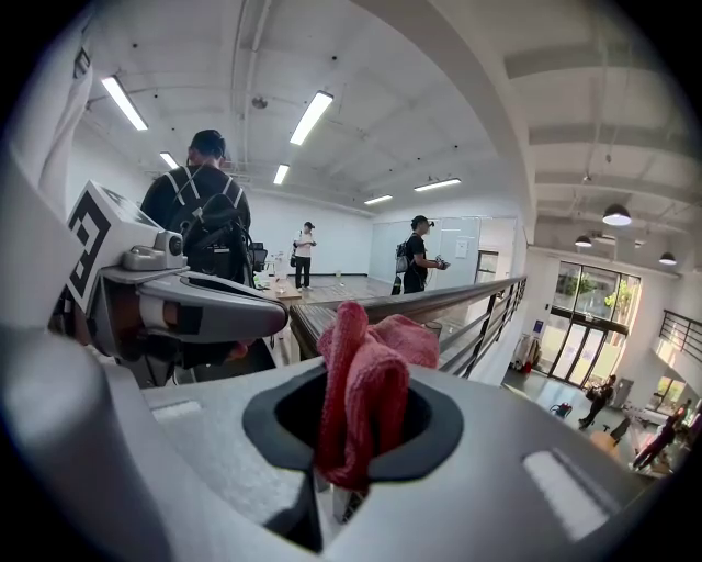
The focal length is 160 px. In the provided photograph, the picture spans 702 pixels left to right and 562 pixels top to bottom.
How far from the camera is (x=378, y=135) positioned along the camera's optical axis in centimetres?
287.9

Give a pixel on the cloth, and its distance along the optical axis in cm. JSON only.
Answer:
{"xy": [368, 384], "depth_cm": 6.9}

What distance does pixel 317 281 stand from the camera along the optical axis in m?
5.050

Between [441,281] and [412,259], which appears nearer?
[412,259]

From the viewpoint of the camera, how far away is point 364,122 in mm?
2503

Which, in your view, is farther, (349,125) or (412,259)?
(349,125)

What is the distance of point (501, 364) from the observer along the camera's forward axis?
53.28 inches

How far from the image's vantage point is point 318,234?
541.5 cm

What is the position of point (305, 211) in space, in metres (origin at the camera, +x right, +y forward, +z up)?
(-1.679, 5.042, 2.068)

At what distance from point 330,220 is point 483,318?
5.402m

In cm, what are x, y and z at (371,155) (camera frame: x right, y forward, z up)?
(35.5, 368.3, 305.5)

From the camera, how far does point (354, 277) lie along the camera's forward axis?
629.7 centimetres

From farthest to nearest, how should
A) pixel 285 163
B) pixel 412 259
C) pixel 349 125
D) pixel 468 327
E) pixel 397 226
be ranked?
pixel 397 226 → pixel 285 163 → pixel 349 125 → pixel 412 259 → pixel 468 327

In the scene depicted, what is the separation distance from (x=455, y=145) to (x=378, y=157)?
1.891m

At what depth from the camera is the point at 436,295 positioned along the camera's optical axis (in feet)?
1.454

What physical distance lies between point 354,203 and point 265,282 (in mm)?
5227

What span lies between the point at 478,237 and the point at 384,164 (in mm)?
3186

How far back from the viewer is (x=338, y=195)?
5.377m
